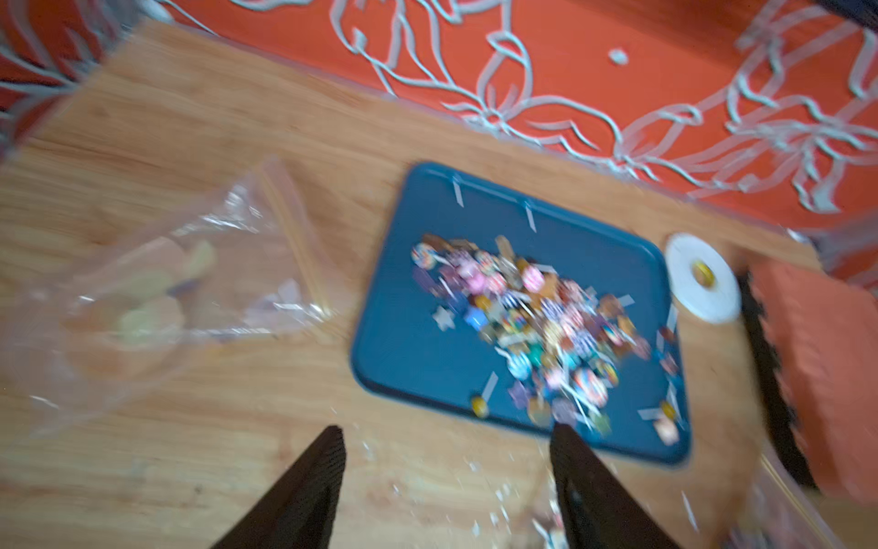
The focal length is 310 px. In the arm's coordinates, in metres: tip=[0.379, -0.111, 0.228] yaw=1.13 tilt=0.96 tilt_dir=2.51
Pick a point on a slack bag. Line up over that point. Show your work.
Slack bag: at (156, 293)
Going straight down, the gripper lands at: (383, 433)
Offset right in the image ~ -0.211 m
Offset up in the image ~ 0.106 m
Image right, in the arm's axes = (cos(yaw), sin(yaw)) = (cos(1.13), sin(1.13)) = (0.427, 0.904)
Image up, in the arm's axes = (-sin(yaw), cos(yaw)) = (-0.904, 0.427)
Move = offset right * image right + offset up * image up = -0.211 * (0.427, 0.904) + 0.106 * (-0.904, 0.427) = (-0.186, -0.145) m
New position = tip + move = (0.379, -0.111) + (-0.186, -0.145) = (0.193, -0.256) m
Distance to move = sqrt((-0.186)**2 + (-0.145)**2) = 0.236 m
Lined up to begin with (within 0.02 m)? 0.236 >= 0.02, so no
